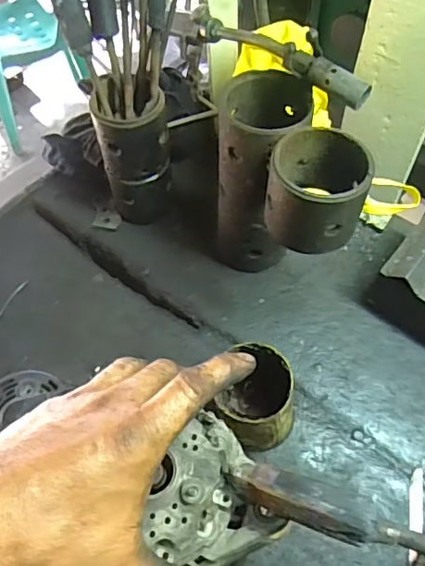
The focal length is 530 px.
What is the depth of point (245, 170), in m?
0.535
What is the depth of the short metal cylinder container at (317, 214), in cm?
48.3
